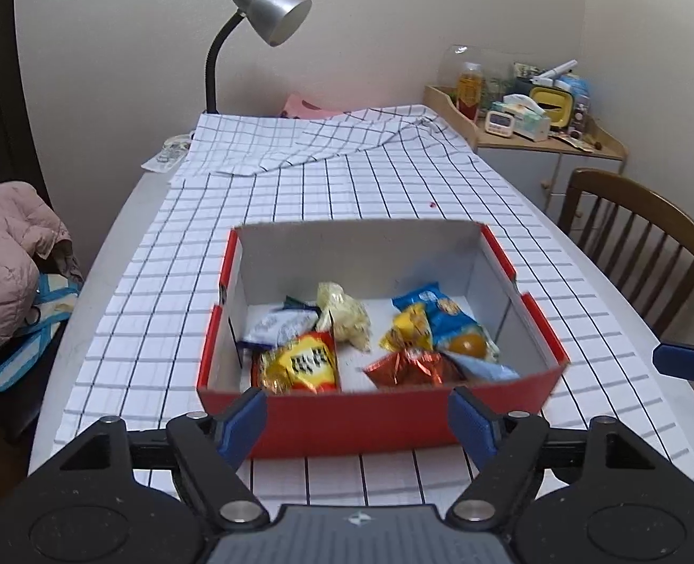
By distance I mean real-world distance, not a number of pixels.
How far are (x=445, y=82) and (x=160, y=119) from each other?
83.7 cm

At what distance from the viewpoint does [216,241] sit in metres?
0.573

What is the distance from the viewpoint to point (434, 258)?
0.451m

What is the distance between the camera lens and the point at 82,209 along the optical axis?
3.586 ft

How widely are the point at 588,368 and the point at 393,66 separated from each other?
3.298ft

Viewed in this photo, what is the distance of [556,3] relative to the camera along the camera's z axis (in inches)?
37.79

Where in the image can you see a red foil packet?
(409,370)

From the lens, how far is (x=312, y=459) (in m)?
0.316

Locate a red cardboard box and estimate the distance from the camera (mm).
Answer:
(352,423), 277 mm

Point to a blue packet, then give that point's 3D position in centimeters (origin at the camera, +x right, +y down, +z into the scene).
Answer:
[442, 311], at (10.1, 3.1, 41.2)

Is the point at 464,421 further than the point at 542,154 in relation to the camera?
No

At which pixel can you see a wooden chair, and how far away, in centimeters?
[638, 242], 85.9 centimeters

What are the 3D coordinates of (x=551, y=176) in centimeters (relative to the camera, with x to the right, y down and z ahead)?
(58.2, -30.7, 100.6)

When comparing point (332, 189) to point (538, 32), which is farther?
point (538, 32)

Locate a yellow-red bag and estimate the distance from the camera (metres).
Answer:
(302, 364), 0.321 metres

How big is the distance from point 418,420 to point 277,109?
103.9cm

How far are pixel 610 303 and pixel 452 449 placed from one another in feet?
1.153

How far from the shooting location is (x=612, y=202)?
2.840ft

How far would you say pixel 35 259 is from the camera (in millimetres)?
844

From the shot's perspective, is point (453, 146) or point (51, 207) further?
point (51, 207)

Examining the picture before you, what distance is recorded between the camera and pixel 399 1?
0.932 metres

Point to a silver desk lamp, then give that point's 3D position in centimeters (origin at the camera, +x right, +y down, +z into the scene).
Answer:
[270, 8], at (-16.4, -57.5, 68.1)

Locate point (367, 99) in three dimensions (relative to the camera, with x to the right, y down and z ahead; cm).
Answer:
(5.9, -55.3, 111.3)
